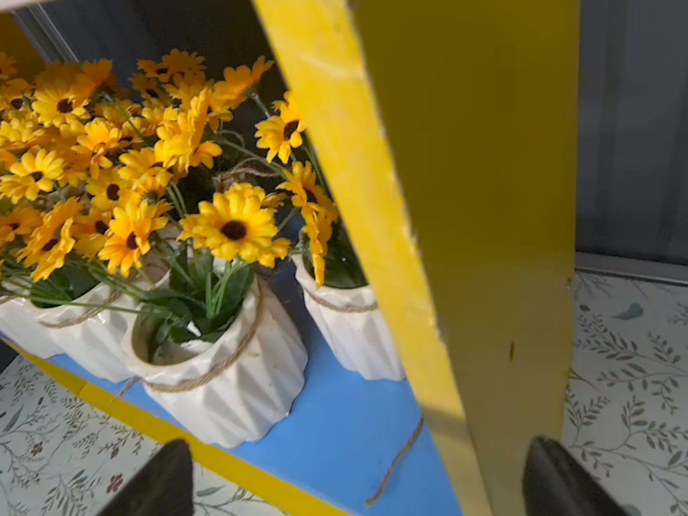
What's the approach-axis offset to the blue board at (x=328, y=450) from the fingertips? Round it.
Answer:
12 cm along the approach axis.
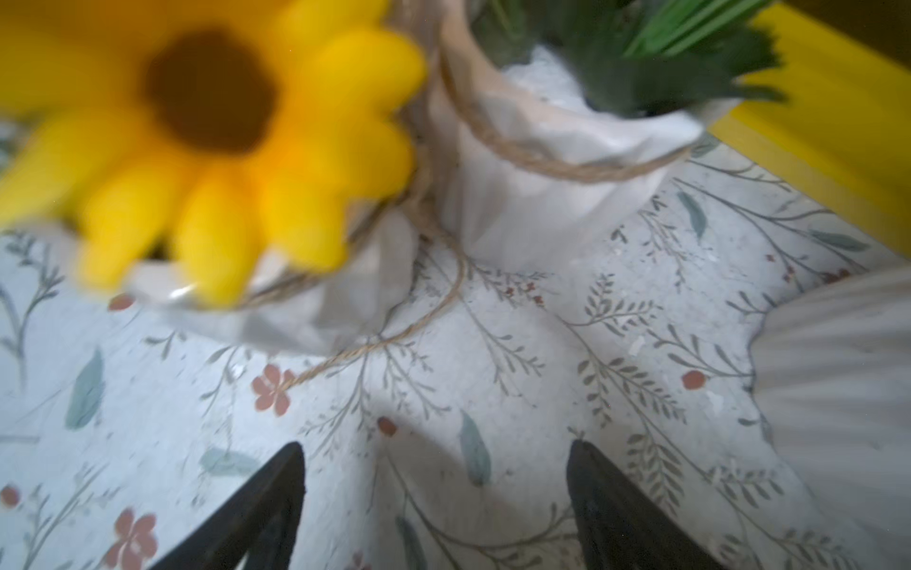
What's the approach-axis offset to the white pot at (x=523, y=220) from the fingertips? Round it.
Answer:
4 cm along the approach axis.
